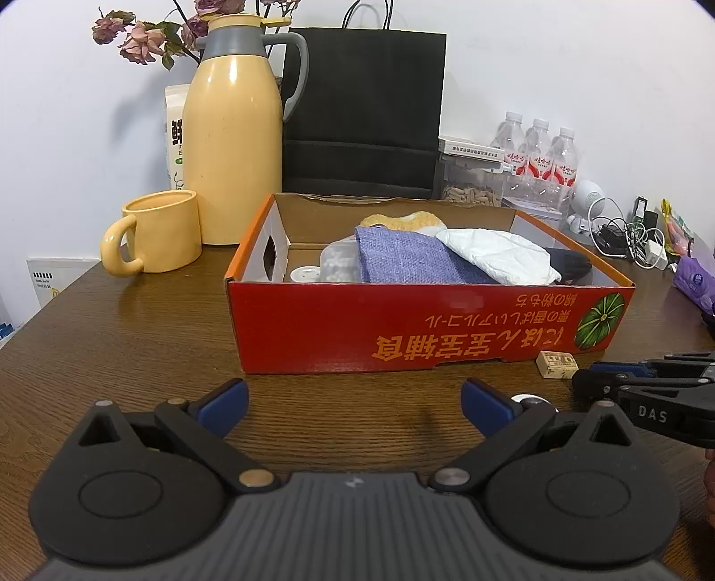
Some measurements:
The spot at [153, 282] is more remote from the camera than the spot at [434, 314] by 11.6 cm.
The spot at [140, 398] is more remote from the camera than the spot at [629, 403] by 3.7 cm.
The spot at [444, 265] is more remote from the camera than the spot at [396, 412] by 7.1 cm.
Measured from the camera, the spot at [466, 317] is 20.2 cm away.
